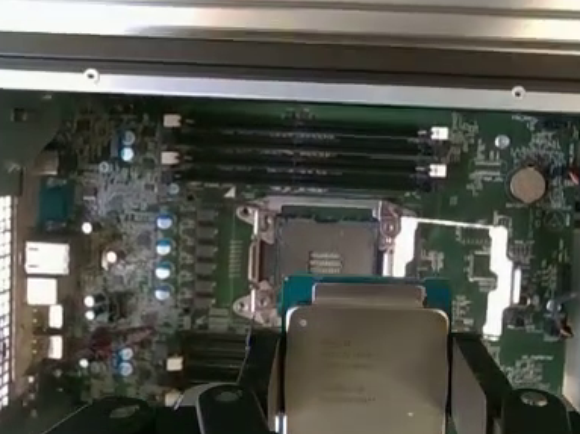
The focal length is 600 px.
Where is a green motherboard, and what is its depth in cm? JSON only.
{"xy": [199, 201], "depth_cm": 34.6}
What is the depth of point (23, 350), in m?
0.322
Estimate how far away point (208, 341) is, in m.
0.343
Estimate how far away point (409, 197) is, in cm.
34.6
